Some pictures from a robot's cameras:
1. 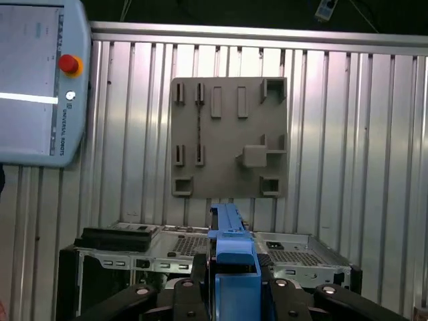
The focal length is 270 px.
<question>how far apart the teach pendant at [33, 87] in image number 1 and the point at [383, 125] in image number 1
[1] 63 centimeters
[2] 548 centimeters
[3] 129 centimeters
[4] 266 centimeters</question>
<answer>[1]</answer>
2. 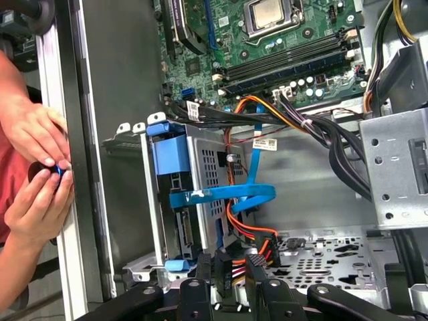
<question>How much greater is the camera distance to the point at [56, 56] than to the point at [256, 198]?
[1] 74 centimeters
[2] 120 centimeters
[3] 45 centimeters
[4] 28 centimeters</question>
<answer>[4]</answer>
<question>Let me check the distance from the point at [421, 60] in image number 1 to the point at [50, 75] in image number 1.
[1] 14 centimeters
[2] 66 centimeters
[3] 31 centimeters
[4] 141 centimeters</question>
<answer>[2]</answer>
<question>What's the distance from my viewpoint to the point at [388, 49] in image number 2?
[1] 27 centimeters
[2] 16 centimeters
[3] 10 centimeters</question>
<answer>[1]</answer>
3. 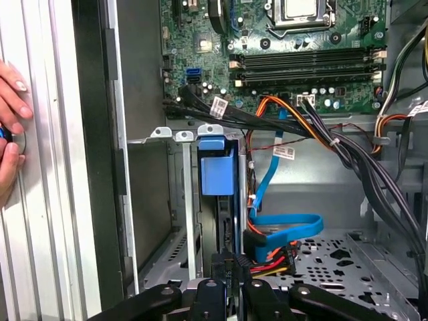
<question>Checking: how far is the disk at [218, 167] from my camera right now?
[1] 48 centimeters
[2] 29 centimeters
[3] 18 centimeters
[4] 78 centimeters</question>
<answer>[3]</answer>
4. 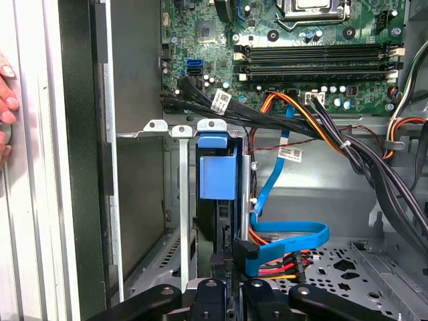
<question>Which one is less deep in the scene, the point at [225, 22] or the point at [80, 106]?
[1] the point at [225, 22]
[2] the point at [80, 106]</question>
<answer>[2]</answer>
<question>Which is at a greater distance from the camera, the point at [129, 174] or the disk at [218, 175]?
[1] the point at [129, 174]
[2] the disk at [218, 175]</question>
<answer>[1]</answer>
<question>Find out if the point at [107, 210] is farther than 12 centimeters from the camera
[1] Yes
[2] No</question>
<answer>[1]</answer>
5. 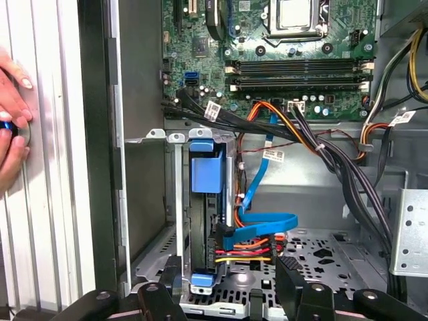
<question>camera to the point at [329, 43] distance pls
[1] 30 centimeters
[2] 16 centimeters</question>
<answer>[1]</answer>
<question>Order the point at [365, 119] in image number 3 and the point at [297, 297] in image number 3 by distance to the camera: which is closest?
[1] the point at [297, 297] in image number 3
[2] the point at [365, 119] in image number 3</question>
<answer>[1]</answer>
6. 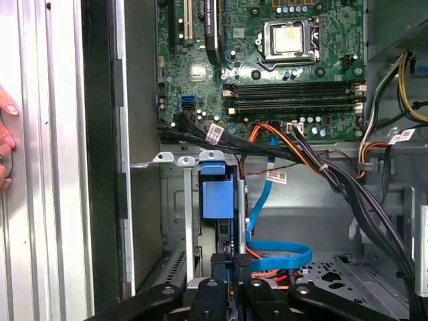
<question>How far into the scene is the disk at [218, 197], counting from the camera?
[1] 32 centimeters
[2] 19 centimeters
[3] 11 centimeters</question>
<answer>[2]</answer>
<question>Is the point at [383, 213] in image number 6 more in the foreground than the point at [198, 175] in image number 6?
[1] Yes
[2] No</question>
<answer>[2]</answer>
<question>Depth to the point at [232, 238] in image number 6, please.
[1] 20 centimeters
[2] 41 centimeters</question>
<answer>[1]</answer>
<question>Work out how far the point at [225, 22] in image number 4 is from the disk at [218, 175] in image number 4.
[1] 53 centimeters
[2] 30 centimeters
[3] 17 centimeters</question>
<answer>[3]</answer>
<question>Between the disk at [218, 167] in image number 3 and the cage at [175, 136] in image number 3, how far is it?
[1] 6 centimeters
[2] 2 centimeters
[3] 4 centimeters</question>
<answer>[3]</answer>
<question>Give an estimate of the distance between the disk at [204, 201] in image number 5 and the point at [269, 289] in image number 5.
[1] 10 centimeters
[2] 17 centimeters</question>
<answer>[1]</answer>
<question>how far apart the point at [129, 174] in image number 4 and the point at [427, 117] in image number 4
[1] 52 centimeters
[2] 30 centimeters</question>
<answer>[2]</answer>
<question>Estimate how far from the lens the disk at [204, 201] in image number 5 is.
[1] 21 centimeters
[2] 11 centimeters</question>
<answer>[1]</answer>
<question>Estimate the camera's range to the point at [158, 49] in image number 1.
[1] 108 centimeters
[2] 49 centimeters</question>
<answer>[2]</answer>
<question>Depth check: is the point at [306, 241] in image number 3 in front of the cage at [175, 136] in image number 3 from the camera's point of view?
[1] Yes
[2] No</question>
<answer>[2]</answer>
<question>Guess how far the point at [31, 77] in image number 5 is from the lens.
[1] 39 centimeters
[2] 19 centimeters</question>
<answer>[1]</answer>
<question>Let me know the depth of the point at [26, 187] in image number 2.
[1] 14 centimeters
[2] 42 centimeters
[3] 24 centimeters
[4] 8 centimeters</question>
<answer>[2]</answer>
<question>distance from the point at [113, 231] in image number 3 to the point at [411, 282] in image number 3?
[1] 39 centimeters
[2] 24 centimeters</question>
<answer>[2]</answer>
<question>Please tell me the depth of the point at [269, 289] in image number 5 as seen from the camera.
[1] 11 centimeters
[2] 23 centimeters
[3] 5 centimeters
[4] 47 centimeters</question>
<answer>[2]</answer>
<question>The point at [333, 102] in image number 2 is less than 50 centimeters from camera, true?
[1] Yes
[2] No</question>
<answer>[1]</answer>
